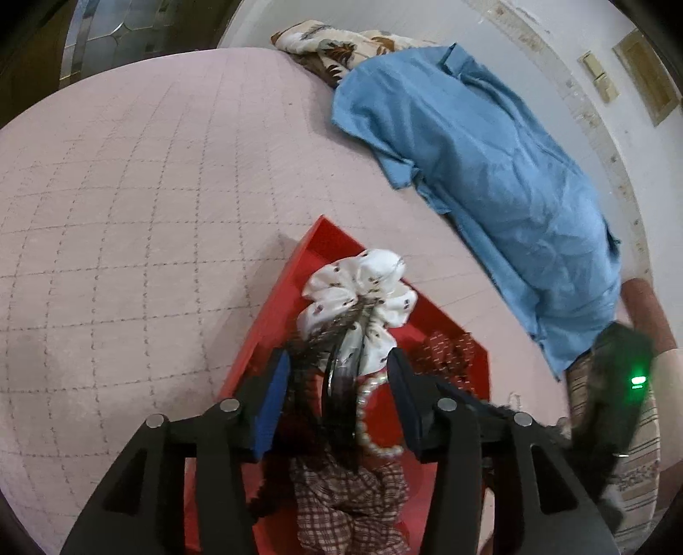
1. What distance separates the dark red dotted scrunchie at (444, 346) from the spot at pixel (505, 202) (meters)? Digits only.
0.377
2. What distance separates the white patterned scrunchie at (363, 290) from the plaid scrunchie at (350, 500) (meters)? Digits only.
0.133
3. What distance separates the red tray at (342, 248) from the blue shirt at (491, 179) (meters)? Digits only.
0.386
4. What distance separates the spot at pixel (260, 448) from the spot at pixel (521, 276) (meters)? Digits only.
0.621
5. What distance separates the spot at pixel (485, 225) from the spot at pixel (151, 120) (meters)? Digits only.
0.572
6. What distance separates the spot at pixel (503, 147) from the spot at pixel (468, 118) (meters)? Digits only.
0.099
